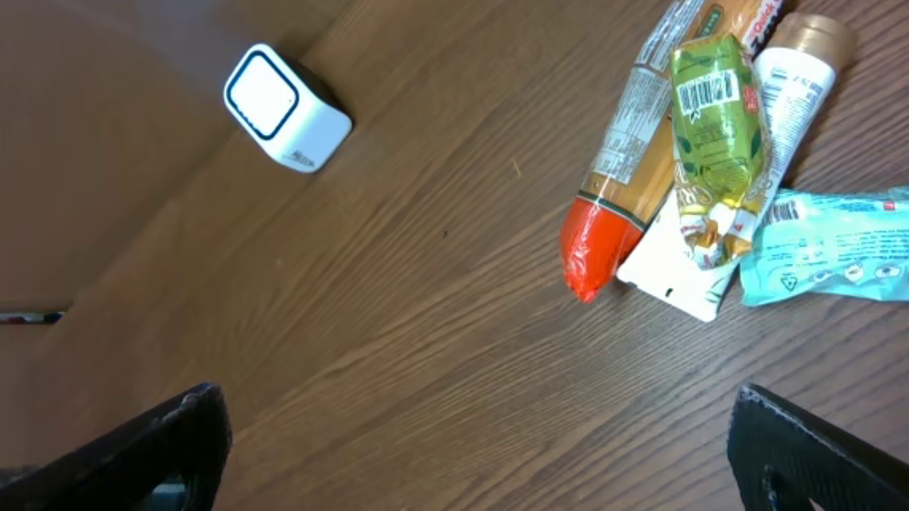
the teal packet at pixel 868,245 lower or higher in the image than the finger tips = higher
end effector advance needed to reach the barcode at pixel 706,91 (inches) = 9.6
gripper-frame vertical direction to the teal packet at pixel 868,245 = down
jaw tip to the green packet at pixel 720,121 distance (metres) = 0.271
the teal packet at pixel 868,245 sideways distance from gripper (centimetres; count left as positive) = -23.0
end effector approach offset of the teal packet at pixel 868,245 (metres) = 0.198
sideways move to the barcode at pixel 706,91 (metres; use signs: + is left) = -0.137
